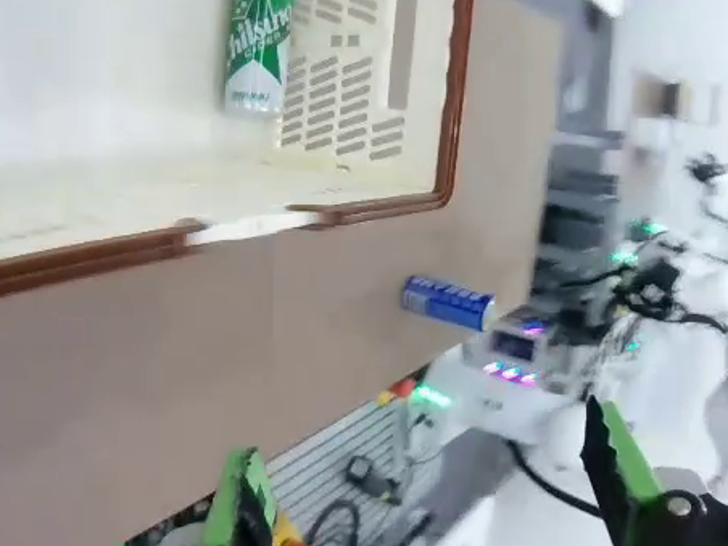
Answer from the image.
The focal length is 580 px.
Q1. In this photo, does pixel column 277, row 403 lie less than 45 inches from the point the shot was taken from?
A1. Yes

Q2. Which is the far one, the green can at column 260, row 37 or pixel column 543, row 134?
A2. The farther one is pixel column 543, row 134.

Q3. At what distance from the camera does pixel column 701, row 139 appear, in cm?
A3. Somewhere near 357.4 centimeters.

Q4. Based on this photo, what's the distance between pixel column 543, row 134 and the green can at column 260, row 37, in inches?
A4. approx 30.4 inches

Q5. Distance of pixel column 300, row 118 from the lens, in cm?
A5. 51.1 centimeters from the camera.

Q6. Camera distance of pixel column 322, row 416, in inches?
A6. About 28.7 inches from the camera.

